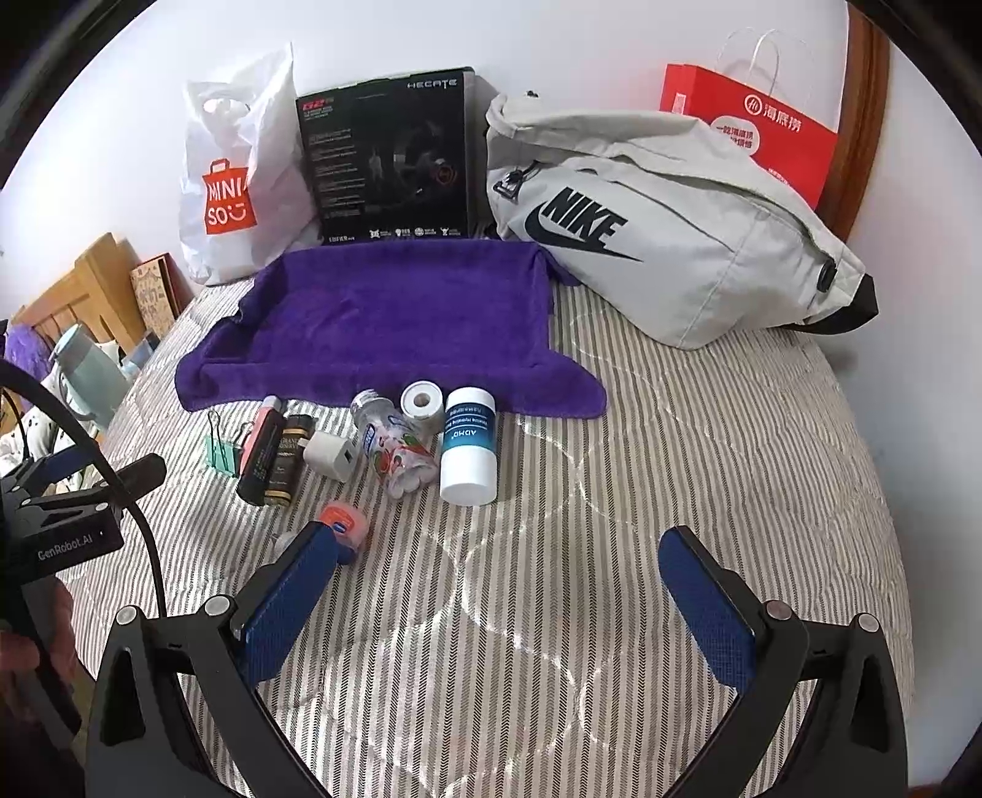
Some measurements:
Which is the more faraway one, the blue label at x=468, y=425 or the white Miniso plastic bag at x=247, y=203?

white Miniso plastic bag

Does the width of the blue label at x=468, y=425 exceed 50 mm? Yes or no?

No

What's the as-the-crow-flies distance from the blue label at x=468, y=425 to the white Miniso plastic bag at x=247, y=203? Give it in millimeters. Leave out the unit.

402

